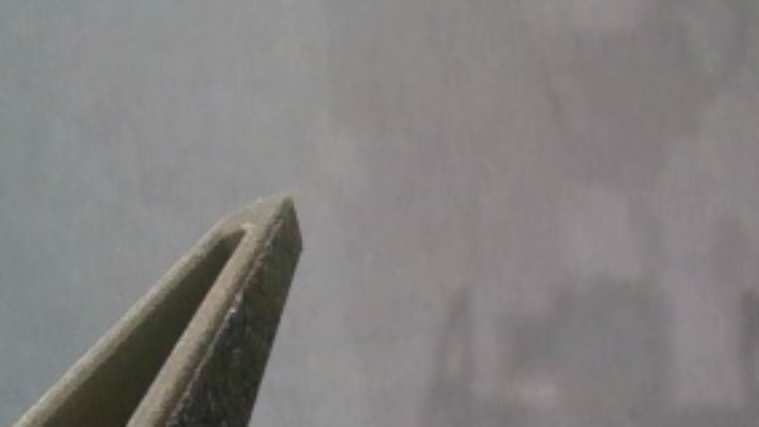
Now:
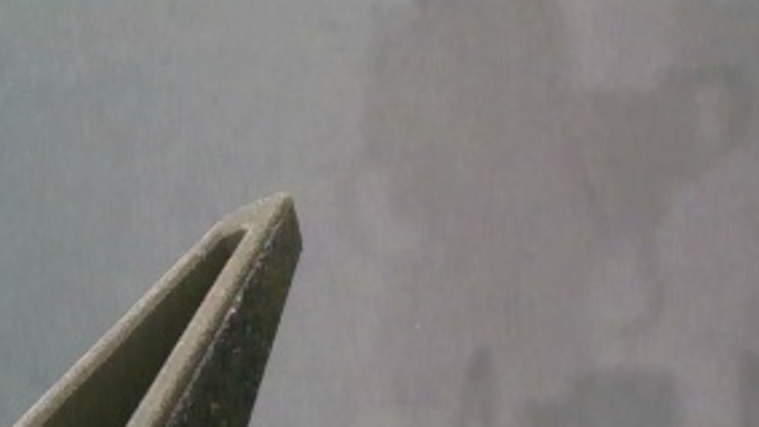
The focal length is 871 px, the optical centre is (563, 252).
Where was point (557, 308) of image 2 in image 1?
[522, 231]
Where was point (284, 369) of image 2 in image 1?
hidden
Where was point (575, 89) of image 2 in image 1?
out of view
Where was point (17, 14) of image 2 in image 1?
out of view
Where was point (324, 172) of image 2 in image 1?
[258, 87]
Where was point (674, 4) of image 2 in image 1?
out of view
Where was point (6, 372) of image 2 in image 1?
out of view
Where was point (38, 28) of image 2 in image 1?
out of view
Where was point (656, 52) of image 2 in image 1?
out of view
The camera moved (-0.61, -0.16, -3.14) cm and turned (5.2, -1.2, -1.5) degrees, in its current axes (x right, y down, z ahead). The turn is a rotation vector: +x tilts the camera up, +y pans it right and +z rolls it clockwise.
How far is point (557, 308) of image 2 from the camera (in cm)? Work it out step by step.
Same point in image 1: (522, 231)
Lens distortion: small
Corrected for the turn = (522, 231) rotated by (-5.2, 1.2, 1.5) degrees = (540, 309)
Disparity in x = 540 − 557 = -17 px
Pixels from centre = 540 − 563 = -23 px
Depth = (focal length × move right − pixels from centre × move ahead) ÷ disparity = (871 × (-0.61) − (-23) × (-3.14)) ÷ (-17) = (-531.31 − 72.22) ÷ (-17) = -603.53 ÷ (-17) = 35.5 cm
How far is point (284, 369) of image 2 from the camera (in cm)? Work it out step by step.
Same point in image 1: hidden, so can't triangulate
Estimated depth ≈ 35.3 cm
